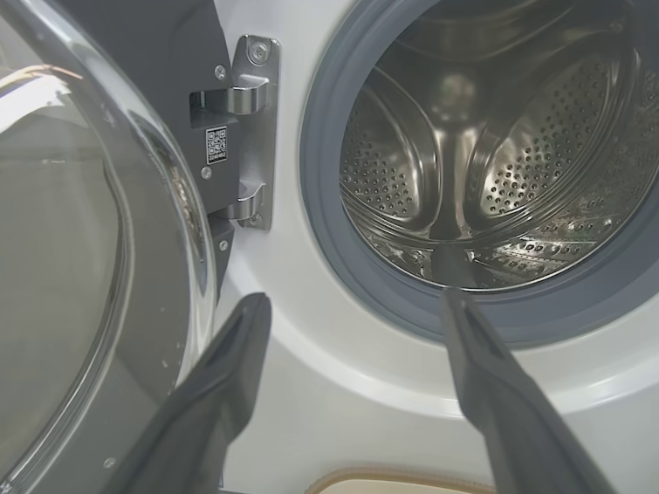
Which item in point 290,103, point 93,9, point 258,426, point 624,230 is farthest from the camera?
point 258,426

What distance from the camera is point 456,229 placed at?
67.1 cm

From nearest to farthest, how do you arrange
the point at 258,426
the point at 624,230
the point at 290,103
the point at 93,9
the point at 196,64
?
1. the point at 93,9
2. the point at 196,64
3. the point at 290,103
4. the point at 624,230
5. the point at 258,426

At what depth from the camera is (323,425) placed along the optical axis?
0.440m

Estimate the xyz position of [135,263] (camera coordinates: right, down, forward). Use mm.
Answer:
(-89, 7, 207)

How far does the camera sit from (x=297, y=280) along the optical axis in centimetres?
36.5

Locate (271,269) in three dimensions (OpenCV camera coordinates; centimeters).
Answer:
(-4.7, 1.7, 36.0)

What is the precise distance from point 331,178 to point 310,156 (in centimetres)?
2.2

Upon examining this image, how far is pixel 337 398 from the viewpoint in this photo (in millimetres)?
416

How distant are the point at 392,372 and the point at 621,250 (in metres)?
0.231

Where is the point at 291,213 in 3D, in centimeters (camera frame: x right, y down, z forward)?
(-2.9, -2.6, 33.0)

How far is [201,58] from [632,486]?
59.2cm

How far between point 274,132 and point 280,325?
17.2 cm

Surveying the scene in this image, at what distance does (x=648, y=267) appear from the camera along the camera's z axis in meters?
0.335

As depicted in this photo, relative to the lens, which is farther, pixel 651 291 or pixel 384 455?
pixel 384 455

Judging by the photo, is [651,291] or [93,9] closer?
[93,9]

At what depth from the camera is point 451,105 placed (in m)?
0.579

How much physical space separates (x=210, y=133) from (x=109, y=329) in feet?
0.369

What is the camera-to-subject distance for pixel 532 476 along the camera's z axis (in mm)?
64

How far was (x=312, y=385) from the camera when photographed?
1.337 ft

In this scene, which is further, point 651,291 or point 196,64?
point 651,291

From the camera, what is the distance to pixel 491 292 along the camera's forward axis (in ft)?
1.375

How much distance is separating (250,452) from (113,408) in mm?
265
